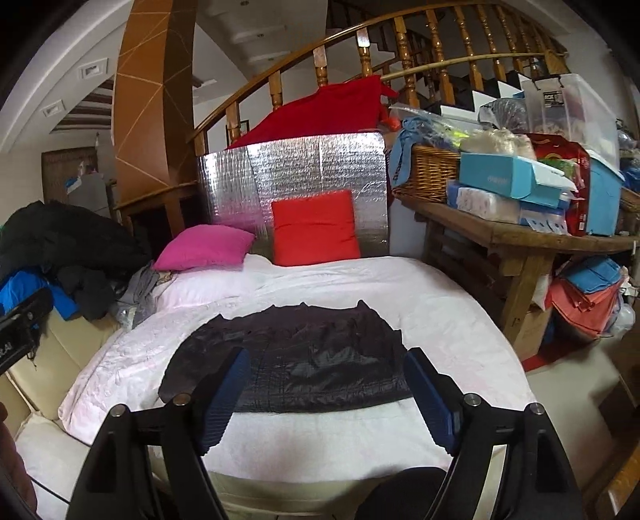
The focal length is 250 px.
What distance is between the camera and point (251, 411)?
0.395 metres

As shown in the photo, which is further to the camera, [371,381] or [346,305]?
[346,305]

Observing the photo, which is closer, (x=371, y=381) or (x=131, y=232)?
(x=371, y=381)

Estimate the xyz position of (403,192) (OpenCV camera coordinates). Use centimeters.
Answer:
(32.2, -35.8, 90.8)

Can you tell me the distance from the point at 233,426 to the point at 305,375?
0.565ft

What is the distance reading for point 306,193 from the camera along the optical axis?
1.218 metres

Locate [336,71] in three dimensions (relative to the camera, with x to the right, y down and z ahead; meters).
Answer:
(0.228, -3.666, 3.131)

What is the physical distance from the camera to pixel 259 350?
0.477m

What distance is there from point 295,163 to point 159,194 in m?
0.715

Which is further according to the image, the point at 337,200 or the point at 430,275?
the point at 337,200

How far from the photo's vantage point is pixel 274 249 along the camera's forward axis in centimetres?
113.7

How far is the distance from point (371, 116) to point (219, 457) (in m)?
1.394

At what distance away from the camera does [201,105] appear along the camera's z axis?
3.318 m

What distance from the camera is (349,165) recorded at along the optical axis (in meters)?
1.139

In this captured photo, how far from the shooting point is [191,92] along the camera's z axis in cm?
100.8

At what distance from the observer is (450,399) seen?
0.074 metres

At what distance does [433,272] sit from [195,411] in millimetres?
940

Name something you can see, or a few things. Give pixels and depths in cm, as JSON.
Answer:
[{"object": "red cloth", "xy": [320, 112], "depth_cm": 103.1}, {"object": "pale blue carton", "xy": [504, 180], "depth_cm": 46.9}, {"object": "wicker basket", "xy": [428, 168], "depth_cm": 77.2}, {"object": "rough wooden bench", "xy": [520, 236], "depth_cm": 47.9}, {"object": "white quilted cover", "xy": [420, 303], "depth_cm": 68.8}]
